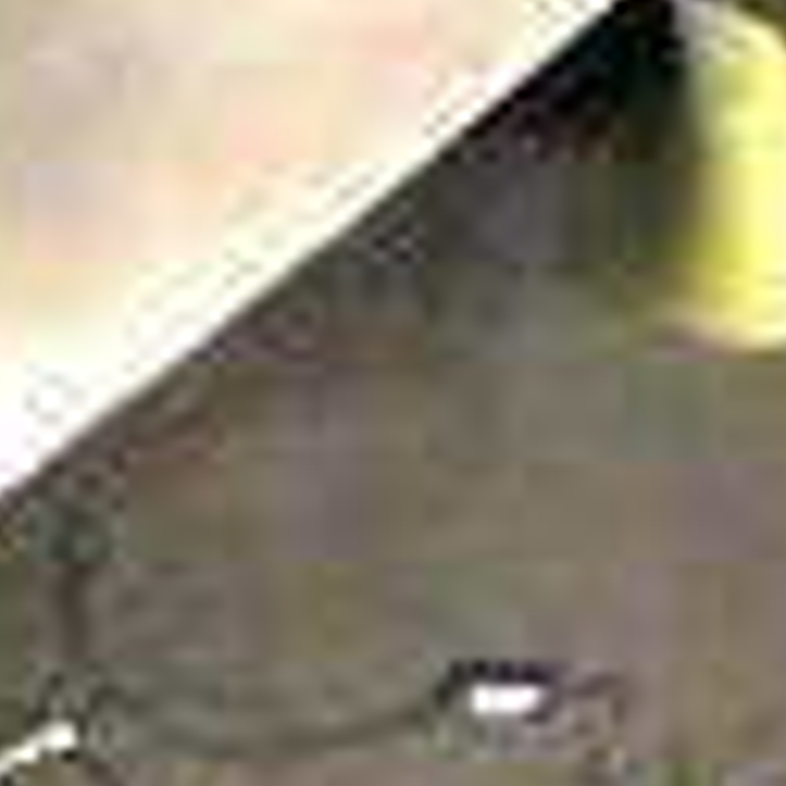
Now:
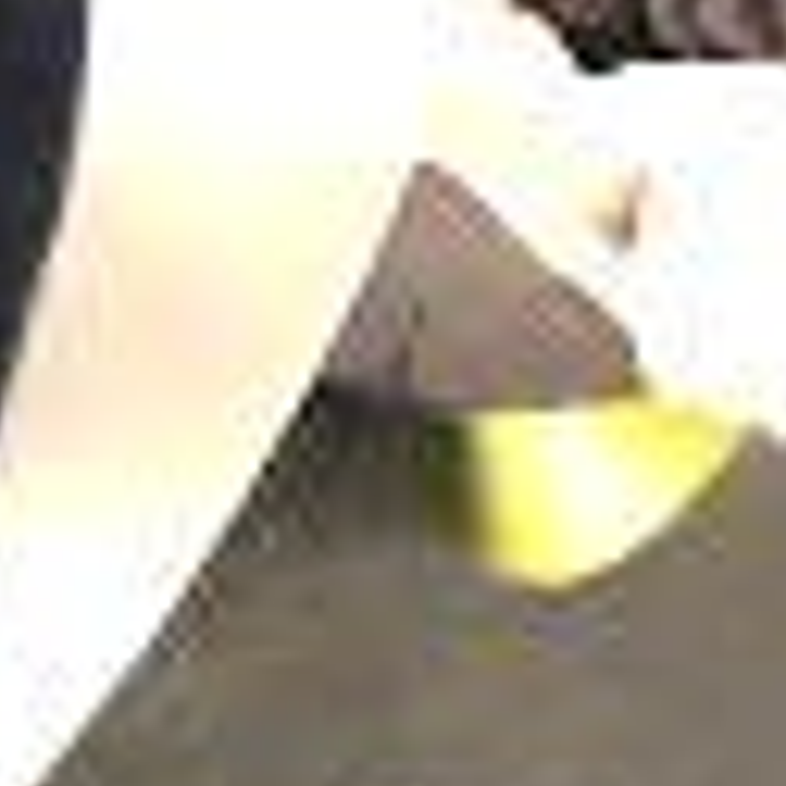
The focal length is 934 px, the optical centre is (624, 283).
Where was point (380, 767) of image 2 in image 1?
[472, 572]
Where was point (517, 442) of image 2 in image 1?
[739, 182]
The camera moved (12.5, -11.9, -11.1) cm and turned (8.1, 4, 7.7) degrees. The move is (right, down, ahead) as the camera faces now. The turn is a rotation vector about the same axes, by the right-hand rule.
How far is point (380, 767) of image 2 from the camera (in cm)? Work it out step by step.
Same point in image 1: (472, 572)
Lens distortion: too large to triangulate
Depth ≈ 114.6 cm
